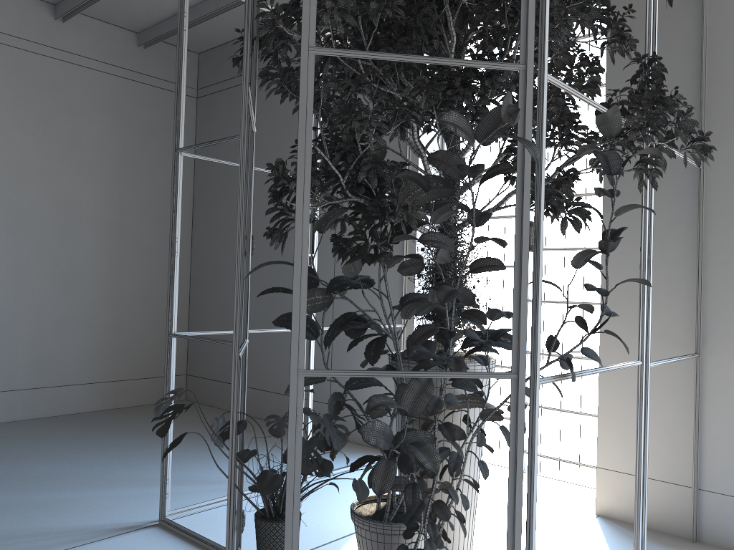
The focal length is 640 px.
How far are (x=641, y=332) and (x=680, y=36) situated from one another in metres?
2.08

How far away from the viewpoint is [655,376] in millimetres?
3996

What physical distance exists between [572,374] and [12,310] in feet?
19.3

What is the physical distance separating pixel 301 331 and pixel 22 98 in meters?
5.76

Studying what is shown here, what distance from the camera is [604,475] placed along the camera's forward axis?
4.19 m

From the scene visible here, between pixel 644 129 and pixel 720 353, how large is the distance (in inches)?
67.5

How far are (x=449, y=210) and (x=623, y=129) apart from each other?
1.01 metres

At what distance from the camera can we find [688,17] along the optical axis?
12.9ft

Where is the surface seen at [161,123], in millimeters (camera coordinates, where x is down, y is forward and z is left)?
(-1810, 7591, 2452)

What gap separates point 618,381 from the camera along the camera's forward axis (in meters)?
4.14

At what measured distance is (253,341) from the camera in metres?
7.02

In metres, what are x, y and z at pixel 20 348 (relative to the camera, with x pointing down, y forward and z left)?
(0.75, 6.45, 3.52)

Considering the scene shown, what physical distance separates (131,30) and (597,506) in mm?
6792

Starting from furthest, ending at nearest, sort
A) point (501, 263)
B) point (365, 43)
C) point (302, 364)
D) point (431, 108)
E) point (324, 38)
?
point (324, 38), point (431, 108), point (365, 43), point (501, 263), point (302, 364)

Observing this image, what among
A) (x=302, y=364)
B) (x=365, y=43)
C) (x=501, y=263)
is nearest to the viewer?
(x=302, y=364)

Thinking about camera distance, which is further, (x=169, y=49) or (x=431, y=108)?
(x=169, y=49)

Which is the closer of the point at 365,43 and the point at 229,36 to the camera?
the point at 365,43

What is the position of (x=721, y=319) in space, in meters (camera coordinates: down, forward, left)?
(0.26, 3.76, -2.10)

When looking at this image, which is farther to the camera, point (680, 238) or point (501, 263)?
point (680, 238)

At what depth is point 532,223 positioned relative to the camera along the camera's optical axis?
89.5 inches

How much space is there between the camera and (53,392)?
6.69 metres

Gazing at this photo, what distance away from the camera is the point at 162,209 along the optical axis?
761 cm

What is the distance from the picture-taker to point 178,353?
7.80 m
